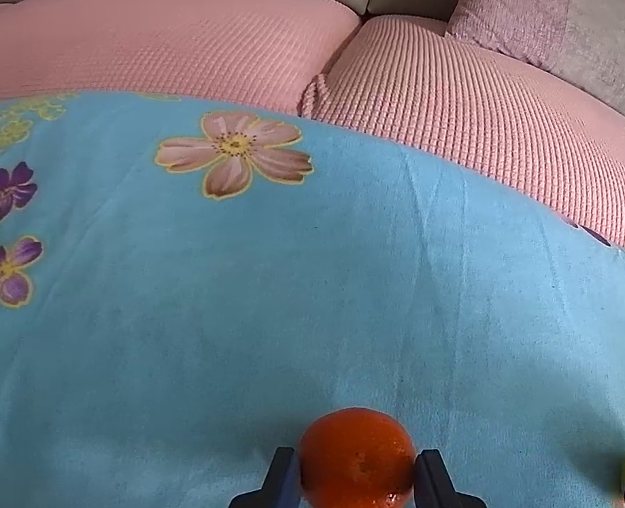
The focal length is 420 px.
Operator: Is distance camera to the orange near <356, 465> smaller than 0.05 m? Answer yes or no.
Robot: No.
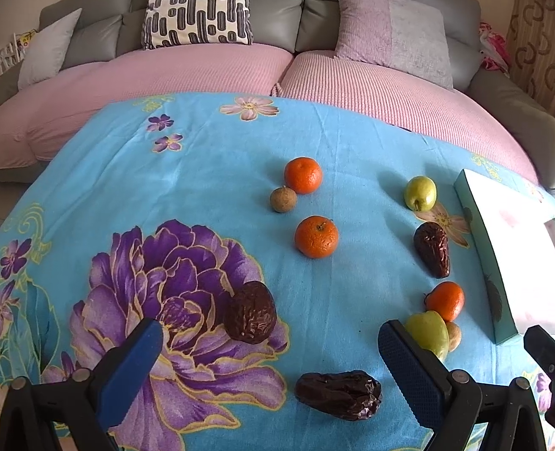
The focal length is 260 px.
Operator: Is distance camera to the small brown fruit near <283, 200> smaller than 0.5 m? Answer yes or no.
Robot: Yes.
